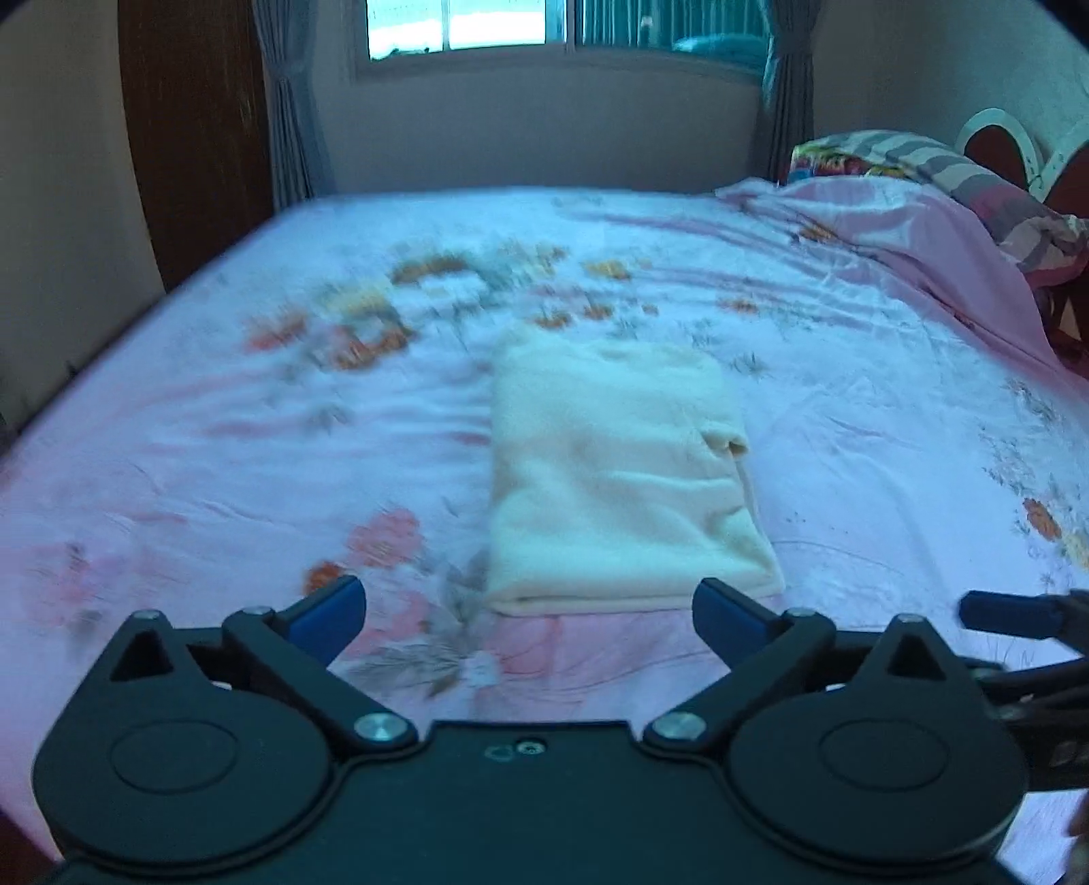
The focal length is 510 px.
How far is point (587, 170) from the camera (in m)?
1.670
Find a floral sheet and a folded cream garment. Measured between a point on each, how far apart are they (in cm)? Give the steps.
Floral sheet: at (851, 381), depth ≈ 47.3 cm
Folded cream garment: at (616, 470), depth ≈ 34.2 cm
Gap in the image plane ≈ 30.7 cm
Depth gap = 47.3 - 34.2 = 13.1 cm
Distance = √(gap in the image plane² + depth gap²) = √(30.7² + 13.1²) = 33.4 cm
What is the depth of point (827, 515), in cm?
33.8
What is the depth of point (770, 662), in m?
0.074
